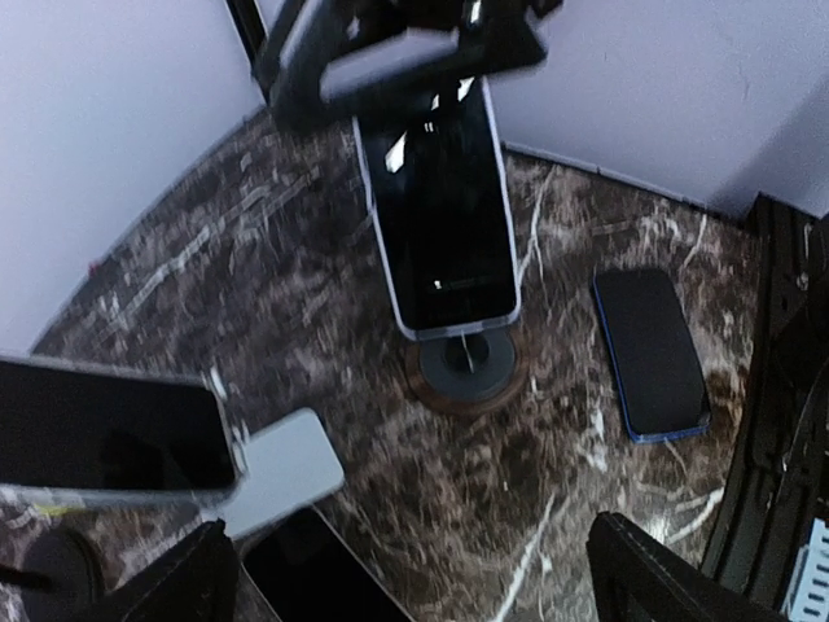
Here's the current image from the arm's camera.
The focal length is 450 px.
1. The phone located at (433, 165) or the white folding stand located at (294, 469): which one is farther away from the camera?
white folding stand
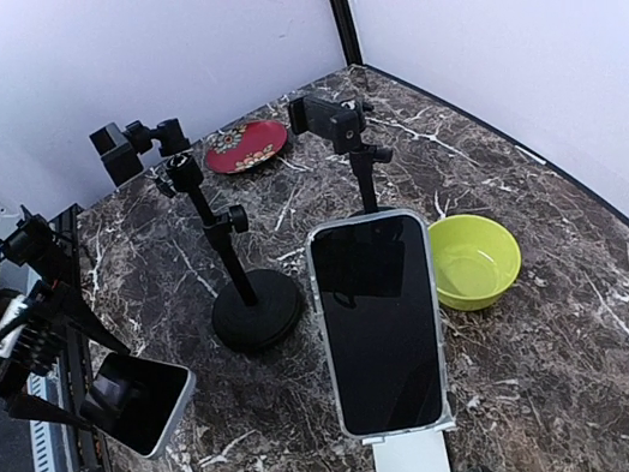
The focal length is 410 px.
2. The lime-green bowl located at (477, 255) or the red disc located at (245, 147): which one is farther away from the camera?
red disc
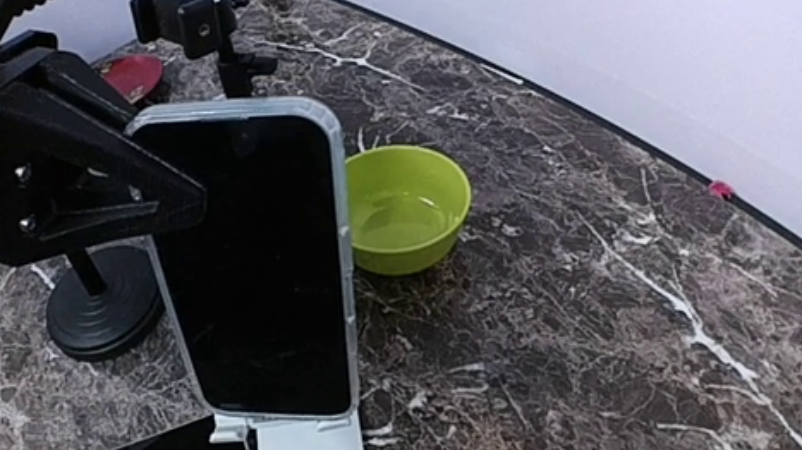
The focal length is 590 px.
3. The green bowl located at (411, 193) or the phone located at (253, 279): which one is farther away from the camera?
green bowl
